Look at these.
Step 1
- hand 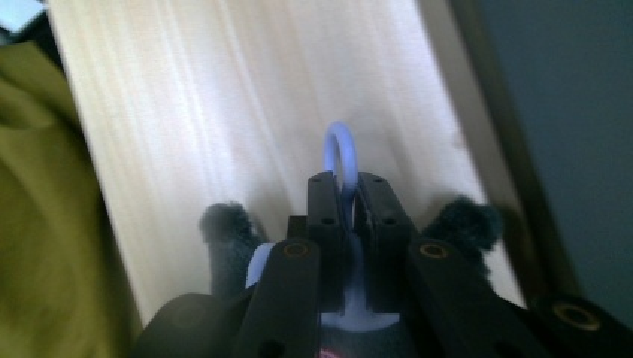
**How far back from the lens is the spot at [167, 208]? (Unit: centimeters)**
around 14.0 centimetres

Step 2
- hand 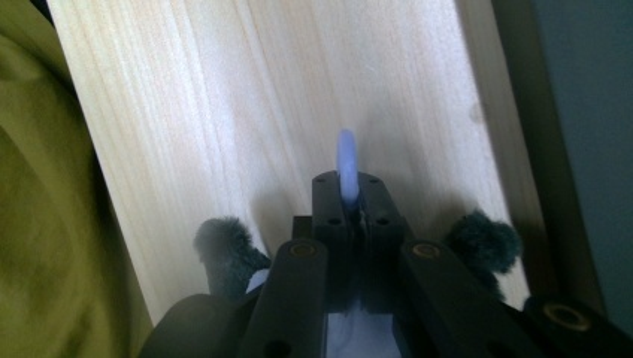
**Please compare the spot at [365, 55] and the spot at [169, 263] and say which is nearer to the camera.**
the spot at [365, 55]

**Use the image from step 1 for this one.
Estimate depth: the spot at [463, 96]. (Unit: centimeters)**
around 10.7 centimetres

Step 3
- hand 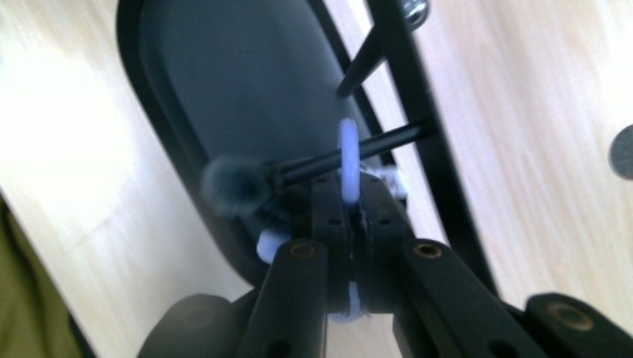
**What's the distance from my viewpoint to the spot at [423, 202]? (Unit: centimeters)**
around 28.1 centimetres

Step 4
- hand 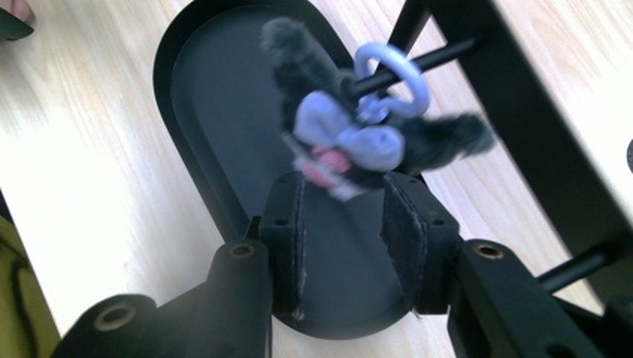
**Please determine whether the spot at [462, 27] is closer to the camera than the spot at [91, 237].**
yes

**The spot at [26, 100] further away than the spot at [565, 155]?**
yes

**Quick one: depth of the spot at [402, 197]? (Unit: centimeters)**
around 8.7 centimetres

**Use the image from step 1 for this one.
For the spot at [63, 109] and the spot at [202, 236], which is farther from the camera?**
the spot at [63, 109]

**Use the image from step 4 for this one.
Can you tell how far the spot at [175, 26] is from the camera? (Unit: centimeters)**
around 26.2 centimetres

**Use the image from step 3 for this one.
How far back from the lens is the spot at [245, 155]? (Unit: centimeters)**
around 27.1 centimetres

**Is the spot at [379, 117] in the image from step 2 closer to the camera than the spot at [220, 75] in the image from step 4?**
yes

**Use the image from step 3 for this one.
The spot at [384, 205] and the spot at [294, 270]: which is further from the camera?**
the spot at [384, 205]

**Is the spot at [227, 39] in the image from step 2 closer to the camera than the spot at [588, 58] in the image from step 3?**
yes

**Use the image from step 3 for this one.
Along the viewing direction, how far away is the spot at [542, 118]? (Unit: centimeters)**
around 27.2 centimetres

